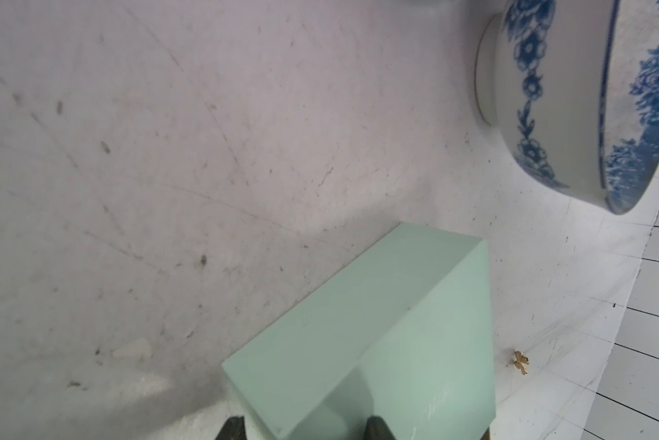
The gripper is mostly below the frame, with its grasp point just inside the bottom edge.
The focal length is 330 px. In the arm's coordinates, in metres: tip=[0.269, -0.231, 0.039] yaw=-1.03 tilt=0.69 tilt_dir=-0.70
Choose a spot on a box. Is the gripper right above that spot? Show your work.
Box: pixel (383, 346)
Where the gripper would land: (289, 428)
Error right in the image ~ 0.022 m
Error up in the image ~ 0.024 m
Image right, in the arm's axes = (cos(yaw), sin(yaw)) = (cos(-1.03), sin(-1.03)) = (0.515, -0.857)
Image up, in the arm's axes = (-sin(yaw), cos(yaw)) = (0.857, 0.515)
Move = error right * image right + error up * image up = 0.022 * (0.515, -0.857) + 0.024 * (0.857, 0.515) = (0.032, -0.006) m
Goal = tip + move = (0.269, -0.231) + (0.032, -0.006) = (0.301, -0.237) m
Length of the move = sqrt(0.032**2 + (-0.006)**2) = 0.033 m
Lined up (within 0.02 m)? 0.033 >= 0.02, so no
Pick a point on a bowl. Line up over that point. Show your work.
Bowl: pixel (587, 48)
Where the gripper would land: (289, 428)
Error right in the image ~ 0.084 m
Error up in the image ~ 0.099 m
Image right, in the arm's axes = (cos(yaw), sin(yaw)) = (cos(-1.03), sin(-1.03)) = (0.515, -0.857)
Image up, in the arm's axes = (-sin(yaw), cos(yaw)) = (0.857, 0.515)
Move = error right * image right + error up * image up = 0.084 * (0.515, -0.857) + 0.099 * (0.857, 0.515) = (0.128, -0.021) m
Goal = tip + move = (0.269, -0.231) + (0.128, -0.021) = (0.397, -0.252) m
Length of the move = sqrt(0.128**2 + (-0.021)**2) = 0.130 m
Lined up already (within 0.02 m)? 0.130 >= 0.02, so no
